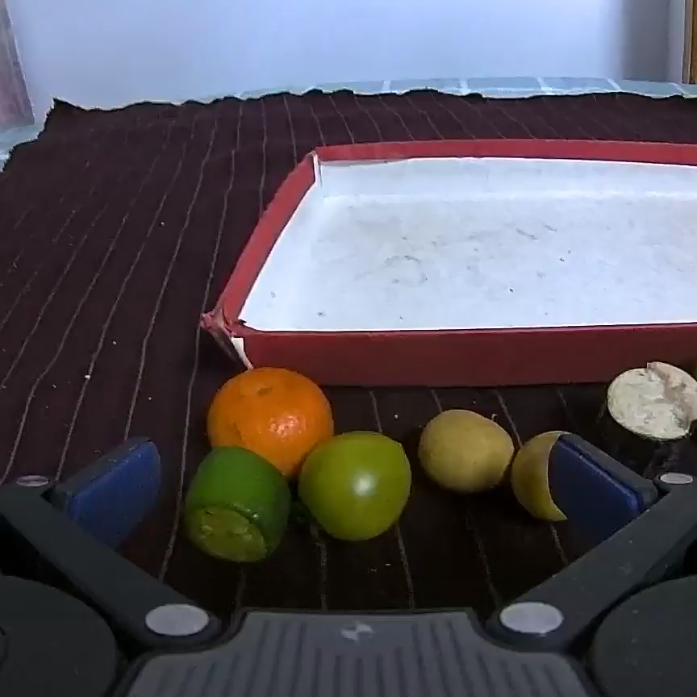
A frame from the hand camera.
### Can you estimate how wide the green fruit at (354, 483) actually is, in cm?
3.3 centimeters.

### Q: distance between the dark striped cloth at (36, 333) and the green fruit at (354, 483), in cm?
21.2 centimeters.

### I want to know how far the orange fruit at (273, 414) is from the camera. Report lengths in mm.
192 millimeters.

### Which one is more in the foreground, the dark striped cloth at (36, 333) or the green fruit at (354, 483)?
The green fruit.

